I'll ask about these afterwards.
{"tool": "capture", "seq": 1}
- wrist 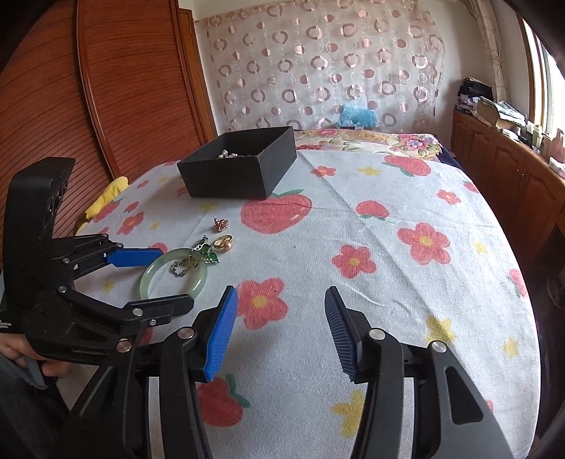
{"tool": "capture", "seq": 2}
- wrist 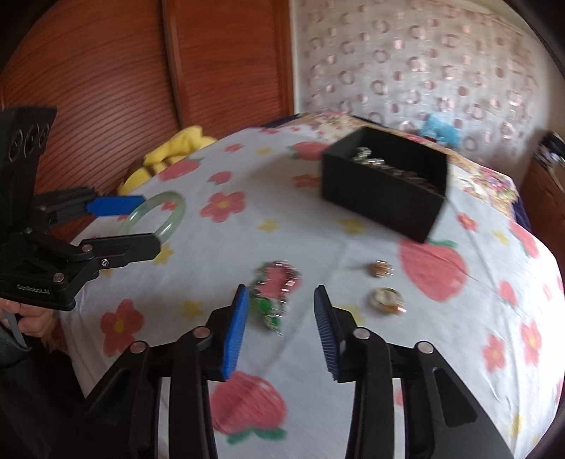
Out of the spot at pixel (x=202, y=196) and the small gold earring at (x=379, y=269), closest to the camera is the small gold earring at (x=379, y=269).
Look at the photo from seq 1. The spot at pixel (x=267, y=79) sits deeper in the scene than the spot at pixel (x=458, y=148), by 353 mm.
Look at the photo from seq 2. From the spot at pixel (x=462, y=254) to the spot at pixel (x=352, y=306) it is 139 mm.
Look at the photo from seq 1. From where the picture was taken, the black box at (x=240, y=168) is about 233 mm away.
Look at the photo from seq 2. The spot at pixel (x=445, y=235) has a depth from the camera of 186 mm.
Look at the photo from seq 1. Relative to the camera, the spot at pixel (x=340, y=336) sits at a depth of 86 mm.
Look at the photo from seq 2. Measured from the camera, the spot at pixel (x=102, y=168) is 563 mm away.
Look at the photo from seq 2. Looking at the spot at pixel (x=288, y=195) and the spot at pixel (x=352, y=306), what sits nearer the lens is the spot at pixel (x=352, y=306).
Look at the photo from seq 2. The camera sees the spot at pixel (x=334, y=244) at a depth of 189 mm.
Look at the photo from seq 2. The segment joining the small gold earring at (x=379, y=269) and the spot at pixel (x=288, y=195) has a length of 132 mm.
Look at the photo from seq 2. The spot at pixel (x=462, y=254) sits 166 mm from the camera.
